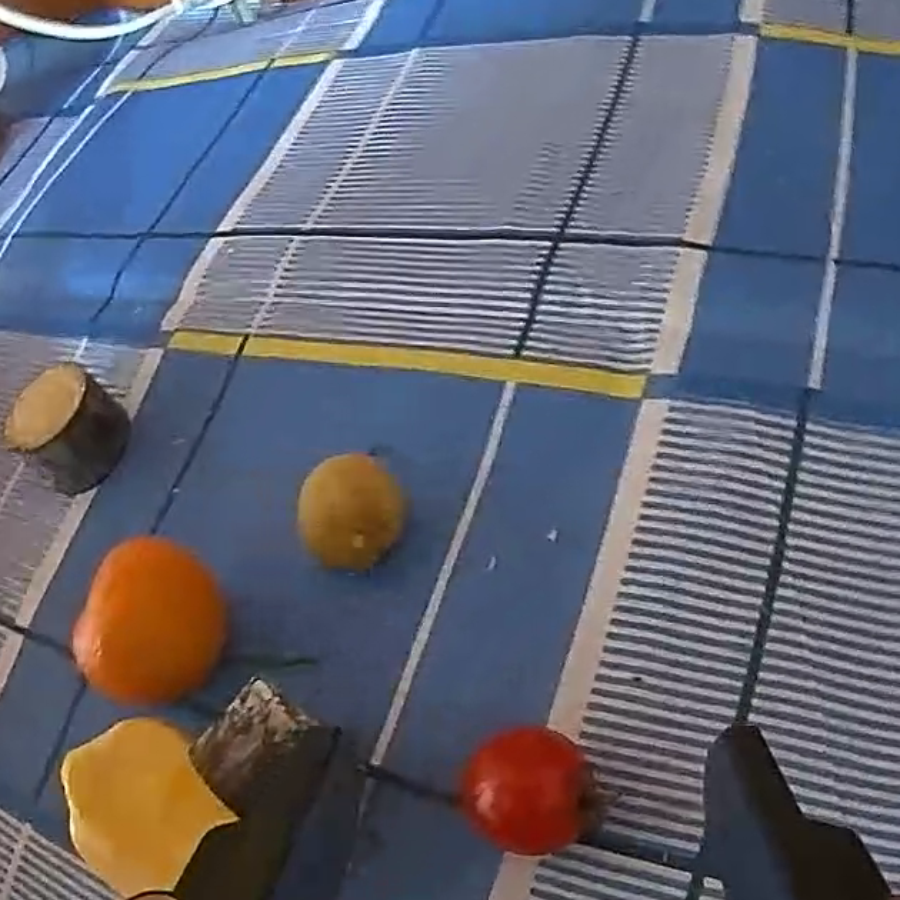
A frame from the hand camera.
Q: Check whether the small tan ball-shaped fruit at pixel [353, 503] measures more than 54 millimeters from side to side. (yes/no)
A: no
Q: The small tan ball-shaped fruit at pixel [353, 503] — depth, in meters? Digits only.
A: 0.204
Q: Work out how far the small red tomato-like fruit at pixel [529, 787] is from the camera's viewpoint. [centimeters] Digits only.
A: 15.8
